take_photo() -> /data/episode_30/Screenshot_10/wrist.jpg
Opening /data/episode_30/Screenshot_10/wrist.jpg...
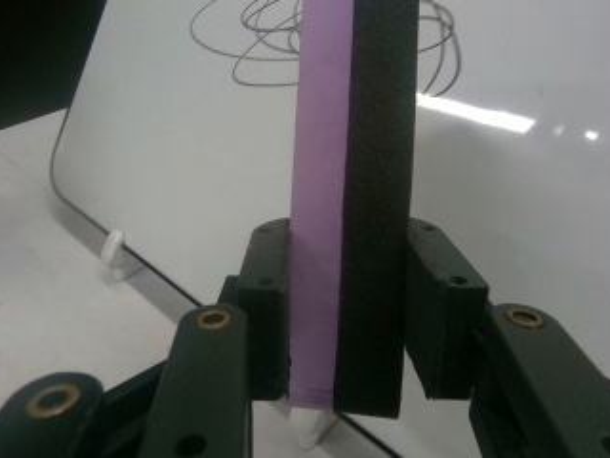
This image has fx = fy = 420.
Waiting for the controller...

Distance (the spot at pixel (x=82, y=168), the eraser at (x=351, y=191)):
10.9 inches
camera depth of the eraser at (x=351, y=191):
3.7 inches
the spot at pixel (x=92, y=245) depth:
12.3 inches
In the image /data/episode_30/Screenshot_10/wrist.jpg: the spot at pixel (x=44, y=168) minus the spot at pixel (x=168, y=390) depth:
13.7 inches
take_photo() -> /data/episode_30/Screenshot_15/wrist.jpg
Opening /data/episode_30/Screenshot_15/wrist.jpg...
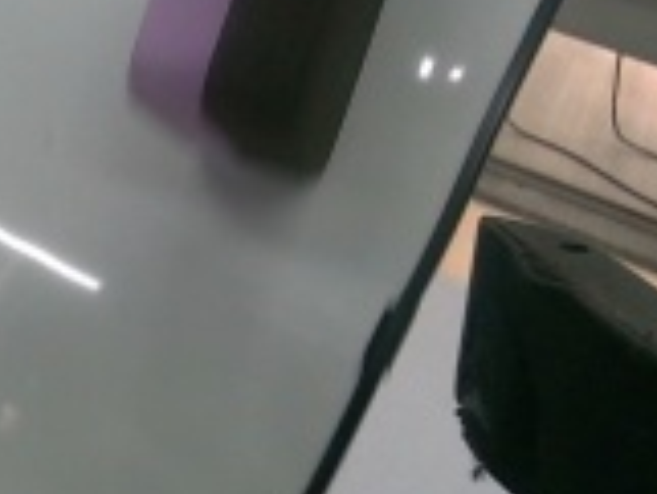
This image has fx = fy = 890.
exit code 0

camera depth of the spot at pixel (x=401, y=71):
7.0 inches
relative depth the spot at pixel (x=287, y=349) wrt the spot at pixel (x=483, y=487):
-6.2 inches
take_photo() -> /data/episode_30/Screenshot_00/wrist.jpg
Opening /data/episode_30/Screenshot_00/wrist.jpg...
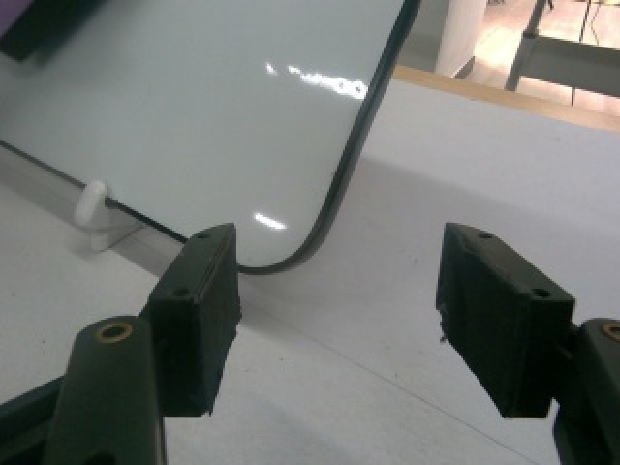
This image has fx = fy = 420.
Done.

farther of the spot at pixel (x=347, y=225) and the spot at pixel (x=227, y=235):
the spot at pixel (x=347, y=225)
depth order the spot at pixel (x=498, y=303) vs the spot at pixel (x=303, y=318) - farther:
the spot at pixel (x=303, y=318)
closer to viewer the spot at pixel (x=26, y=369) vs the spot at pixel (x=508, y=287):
the spot at pixel (x=508, y=287)
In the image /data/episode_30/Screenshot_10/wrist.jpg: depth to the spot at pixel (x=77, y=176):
12.2 inches
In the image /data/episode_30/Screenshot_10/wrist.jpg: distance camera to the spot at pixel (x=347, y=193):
3.7 inches
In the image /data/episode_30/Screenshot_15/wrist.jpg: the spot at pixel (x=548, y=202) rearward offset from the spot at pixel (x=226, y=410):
62.1 inches
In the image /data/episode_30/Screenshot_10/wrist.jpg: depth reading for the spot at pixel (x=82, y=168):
12.1 inches
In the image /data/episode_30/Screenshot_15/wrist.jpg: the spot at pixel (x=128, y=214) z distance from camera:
7.1 inches
